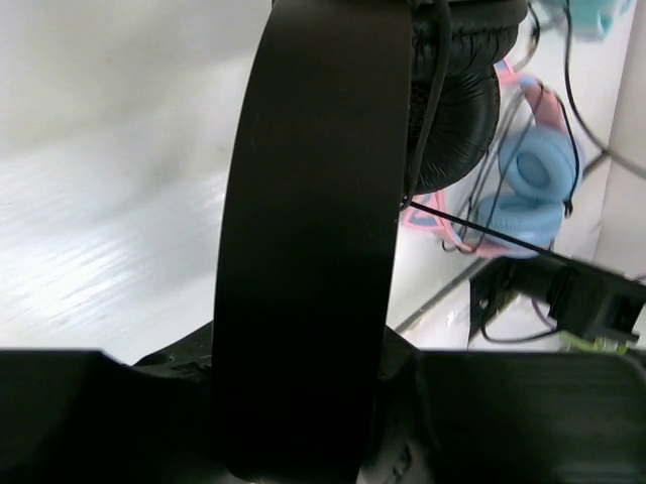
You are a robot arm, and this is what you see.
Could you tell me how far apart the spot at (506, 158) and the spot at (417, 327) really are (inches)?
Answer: Just about 8.3 in.
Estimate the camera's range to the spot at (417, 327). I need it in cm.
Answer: The spot at (417, 327) sits about 44.5 cm away.
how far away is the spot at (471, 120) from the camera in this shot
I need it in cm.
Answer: About 14.3 cm.
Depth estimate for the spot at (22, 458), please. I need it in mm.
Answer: It's 31 mm away.
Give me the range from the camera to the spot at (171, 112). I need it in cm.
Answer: That's 21.5 cm.
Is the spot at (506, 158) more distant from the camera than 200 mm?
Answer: Yes
